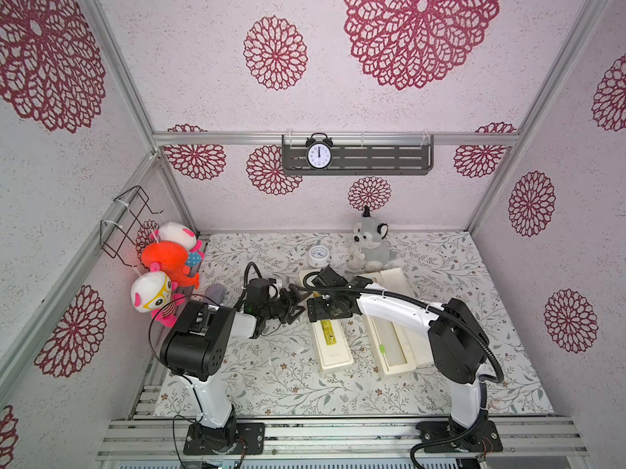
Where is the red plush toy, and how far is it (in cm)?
(170, 256), 89.0 cm
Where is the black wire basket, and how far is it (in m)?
(125, 210), 0.794 m
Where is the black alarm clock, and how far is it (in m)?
(318, 151), 0.911 m
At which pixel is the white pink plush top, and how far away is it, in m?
(178, 233), 0.965 m
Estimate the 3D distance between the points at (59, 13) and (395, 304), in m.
0.949
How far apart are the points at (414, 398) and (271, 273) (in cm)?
63.1
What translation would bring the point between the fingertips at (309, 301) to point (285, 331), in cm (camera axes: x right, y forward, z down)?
-8.0, 0.1, 9.8
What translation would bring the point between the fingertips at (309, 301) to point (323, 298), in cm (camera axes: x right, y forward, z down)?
4.6, -12.5, -2.7
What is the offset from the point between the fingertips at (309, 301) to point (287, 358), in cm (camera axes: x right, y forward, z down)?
-6.5, -5.9, 16.7
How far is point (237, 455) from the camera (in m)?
0.728
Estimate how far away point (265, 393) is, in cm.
83.5
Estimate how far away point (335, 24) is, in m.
0.733
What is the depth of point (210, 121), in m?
0.919
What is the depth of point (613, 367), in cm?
67.8
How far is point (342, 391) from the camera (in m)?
0.837
